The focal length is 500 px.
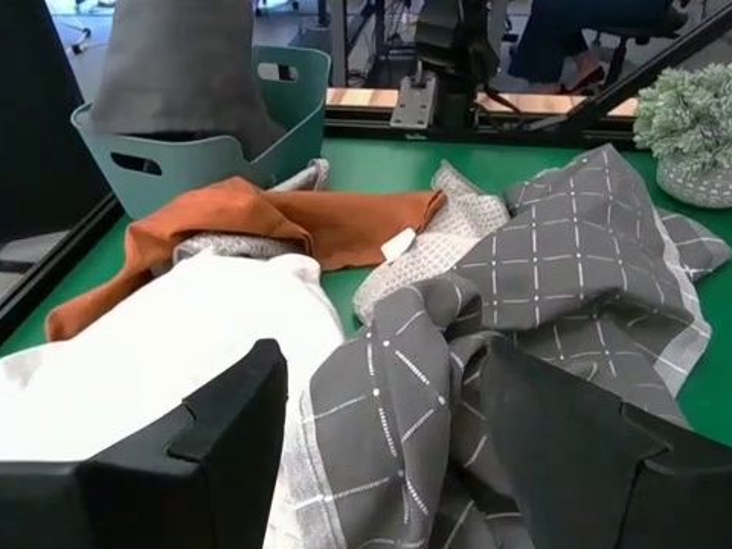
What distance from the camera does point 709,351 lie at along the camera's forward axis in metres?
0.38

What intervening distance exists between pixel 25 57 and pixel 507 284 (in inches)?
72.31

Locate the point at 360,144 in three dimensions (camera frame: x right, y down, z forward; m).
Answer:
(-0.009, -0.178, 0.676)

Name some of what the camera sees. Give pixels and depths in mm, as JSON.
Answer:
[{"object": "white towel", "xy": [173, 343], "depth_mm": 282}]

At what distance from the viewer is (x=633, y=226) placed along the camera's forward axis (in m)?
0.41

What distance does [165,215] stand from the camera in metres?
0.38

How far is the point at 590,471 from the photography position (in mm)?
68

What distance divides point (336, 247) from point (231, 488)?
40.0 centimetres

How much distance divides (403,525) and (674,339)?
0.893 feet

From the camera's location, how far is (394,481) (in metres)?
0.19

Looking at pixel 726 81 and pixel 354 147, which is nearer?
pixel 726 81

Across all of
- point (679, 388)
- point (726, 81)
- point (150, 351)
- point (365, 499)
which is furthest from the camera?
point (726, 81)

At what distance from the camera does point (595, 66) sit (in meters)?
2.38

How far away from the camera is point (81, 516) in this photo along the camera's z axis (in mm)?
35

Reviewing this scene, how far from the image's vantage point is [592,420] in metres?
0.07

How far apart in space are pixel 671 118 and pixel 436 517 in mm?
445

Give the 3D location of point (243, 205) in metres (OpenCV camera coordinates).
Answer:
(-0.097, -0.054, 0.384)

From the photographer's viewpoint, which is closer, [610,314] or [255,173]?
[610,314]
